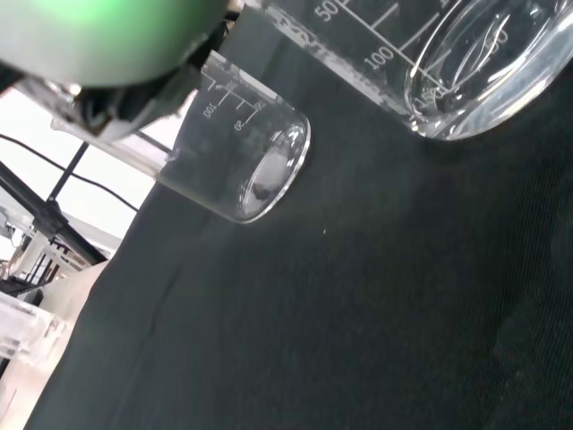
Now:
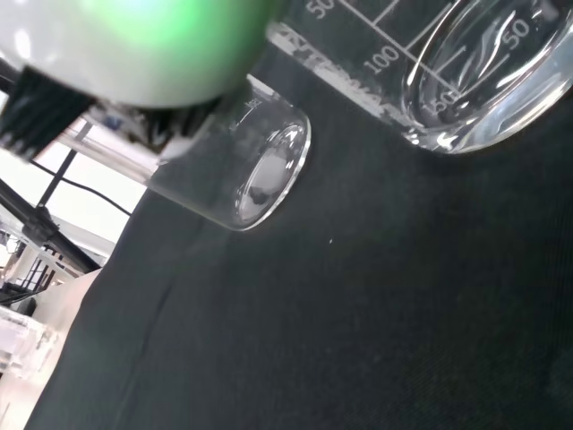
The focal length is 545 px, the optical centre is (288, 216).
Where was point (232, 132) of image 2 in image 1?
[237, 131]
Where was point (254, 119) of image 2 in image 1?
[258, 120]
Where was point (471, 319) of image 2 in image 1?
[437, 295]
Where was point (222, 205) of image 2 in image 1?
[227, 199]
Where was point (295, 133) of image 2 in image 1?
[296, 133]
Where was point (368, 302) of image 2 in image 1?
[354, 284]
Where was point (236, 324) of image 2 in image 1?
[238, 307]
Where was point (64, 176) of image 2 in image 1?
[74, 171]
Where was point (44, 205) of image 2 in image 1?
[54, 199]
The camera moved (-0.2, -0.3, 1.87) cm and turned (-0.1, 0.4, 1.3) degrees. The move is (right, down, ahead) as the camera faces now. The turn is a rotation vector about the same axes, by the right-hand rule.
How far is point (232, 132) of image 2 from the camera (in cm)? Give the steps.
Match in image 1: (237, 131)
Lens distortion: small
Corrected for the turn = (237, 131) rotated by (0.1, -0.4, -1.3) degrees = (231, 131)
Shift in x = 231 - 232 = -1 px, too small to triangulate
Depth ≈ 22.3 cm
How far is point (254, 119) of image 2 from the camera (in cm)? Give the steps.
Match in image 1: (258, 120)
Lens distortion: small
Corrected for the turn = (258, 120) rotated by (0.1, -0.4, -1.3) degrees = (252, 120)
Shift in x = 252 - 254 = -2 px, too small to triangulate
Depth ≈ 22.6 cm
